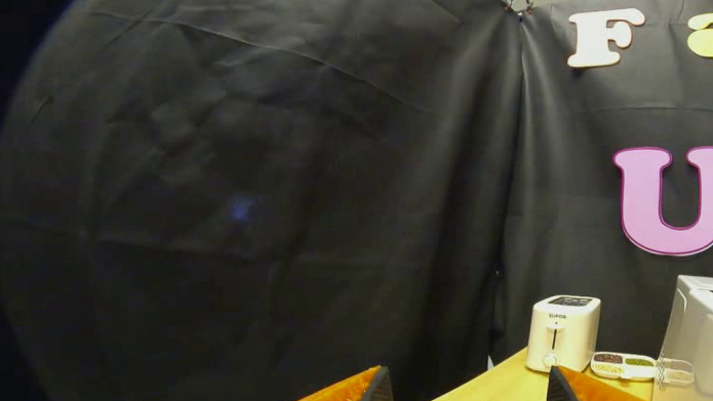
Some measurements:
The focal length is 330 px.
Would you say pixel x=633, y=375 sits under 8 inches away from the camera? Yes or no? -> No.
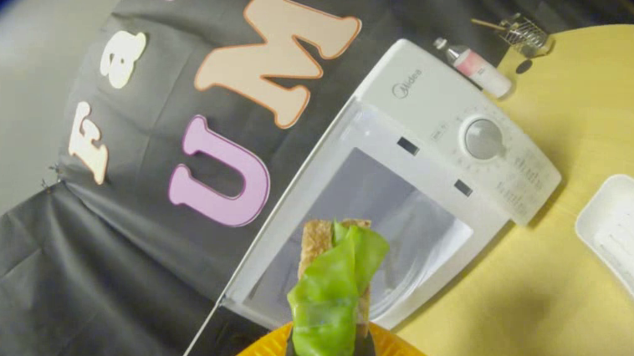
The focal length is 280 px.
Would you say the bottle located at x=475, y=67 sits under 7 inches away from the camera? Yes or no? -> No.
